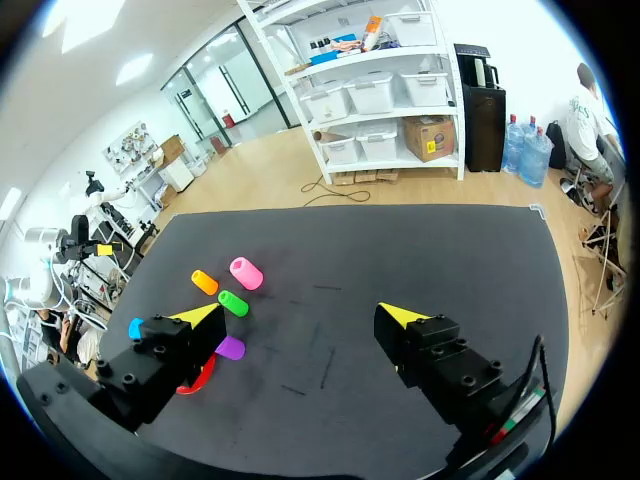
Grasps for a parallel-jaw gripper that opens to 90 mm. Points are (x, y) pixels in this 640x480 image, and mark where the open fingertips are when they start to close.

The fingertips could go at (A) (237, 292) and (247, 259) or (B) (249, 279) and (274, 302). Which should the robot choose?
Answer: A

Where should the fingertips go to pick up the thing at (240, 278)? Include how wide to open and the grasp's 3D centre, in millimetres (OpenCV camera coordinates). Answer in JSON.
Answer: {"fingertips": [[237, 287], [258, 263]], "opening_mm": 58, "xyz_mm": [-106, 74, 363]}

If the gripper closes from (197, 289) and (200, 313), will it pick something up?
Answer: No

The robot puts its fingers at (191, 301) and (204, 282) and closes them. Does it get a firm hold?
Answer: No

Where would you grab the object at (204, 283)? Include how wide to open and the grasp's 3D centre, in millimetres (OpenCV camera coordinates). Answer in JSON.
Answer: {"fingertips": [[200, 293], [213, 274]], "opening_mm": 50, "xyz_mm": [-206, 103, 390]}

